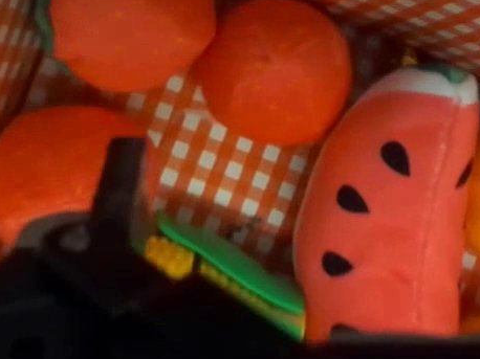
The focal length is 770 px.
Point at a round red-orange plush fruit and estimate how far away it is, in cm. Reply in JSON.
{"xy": [276, 64], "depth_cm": 23.5}
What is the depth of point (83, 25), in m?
0.226
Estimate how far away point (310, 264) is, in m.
0.253
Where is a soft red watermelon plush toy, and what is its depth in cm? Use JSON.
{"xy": [378, 237], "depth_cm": 23.8}
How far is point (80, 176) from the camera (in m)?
0.230
